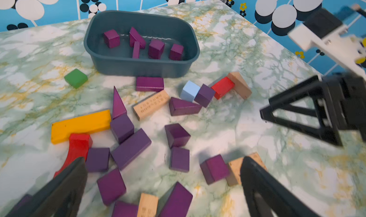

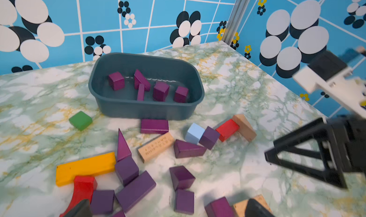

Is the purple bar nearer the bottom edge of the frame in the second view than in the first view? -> yes
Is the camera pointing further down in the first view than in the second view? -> yes
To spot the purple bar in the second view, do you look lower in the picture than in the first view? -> yes
